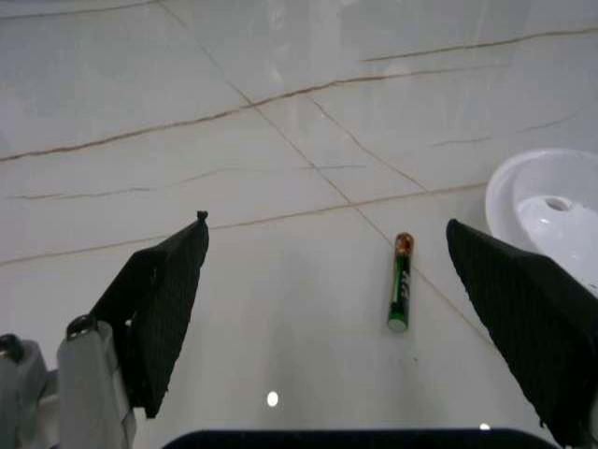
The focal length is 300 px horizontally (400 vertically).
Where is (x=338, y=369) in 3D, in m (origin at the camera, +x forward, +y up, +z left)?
(0.134, -0.047, -0.020)

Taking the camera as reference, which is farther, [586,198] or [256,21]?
[256,21]

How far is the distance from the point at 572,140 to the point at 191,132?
0.275m

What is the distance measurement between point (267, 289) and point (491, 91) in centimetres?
21.6

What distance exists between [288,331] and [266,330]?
11mm

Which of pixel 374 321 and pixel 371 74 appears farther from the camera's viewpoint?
pixel 371 74

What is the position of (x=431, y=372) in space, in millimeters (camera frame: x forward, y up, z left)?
(130, -47, -59)

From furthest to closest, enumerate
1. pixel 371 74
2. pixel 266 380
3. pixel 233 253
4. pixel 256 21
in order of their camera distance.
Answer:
pixel 256 21
pixel 371 74
pixel 233 253
pixel 266 380

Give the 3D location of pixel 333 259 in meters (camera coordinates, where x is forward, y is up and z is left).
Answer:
(0.166, -0.013, -0.021)

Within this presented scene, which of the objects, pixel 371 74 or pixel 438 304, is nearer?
pixel 438 304

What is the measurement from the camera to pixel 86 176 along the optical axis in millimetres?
230

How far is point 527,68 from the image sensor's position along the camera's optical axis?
0.251 m

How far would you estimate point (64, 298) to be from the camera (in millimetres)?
170

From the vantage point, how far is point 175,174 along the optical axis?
22.0 cm

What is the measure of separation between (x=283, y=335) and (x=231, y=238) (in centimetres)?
5.9

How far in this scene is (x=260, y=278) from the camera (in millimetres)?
165

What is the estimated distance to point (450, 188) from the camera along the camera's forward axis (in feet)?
0.610

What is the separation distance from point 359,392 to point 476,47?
274 millimetres

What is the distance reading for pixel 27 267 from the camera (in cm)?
18.5

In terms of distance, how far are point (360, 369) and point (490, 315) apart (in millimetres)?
58

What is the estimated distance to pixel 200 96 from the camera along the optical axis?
0.277m

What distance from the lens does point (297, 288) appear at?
0.159 m

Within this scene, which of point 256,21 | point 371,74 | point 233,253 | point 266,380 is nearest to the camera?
point 266,380
